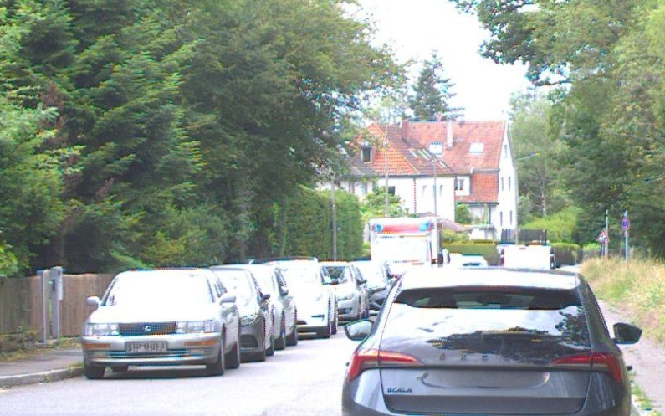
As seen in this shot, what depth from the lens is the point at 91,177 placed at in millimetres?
50249

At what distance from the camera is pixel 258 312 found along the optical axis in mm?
38930

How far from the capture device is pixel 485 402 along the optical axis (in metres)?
16.0

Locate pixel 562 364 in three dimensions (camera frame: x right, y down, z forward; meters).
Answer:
(1.28, 0.87, 15.89)

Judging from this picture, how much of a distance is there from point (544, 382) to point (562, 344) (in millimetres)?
255

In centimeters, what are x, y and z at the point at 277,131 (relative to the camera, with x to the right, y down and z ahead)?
(-140, -192, 7297)

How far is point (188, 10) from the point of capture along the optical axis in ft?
211

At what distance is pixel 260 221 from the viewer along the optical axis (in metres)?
70.1

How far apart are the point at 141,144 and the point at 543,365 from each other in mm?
36248

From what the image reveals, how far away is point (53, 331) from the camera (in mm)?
43079

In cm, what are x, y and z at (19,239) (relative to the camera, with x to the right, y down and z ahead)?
(-456, 47, 4212)

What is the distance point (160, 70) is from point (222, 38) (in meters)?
13.4

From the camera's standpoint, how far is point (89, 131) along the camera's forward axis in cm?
5115

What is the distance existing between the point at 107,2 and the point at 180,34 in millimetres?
1923

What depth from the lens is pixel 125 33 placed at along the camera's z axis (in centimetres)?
5253

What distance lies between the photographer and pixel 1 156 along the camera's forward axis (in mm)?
42347
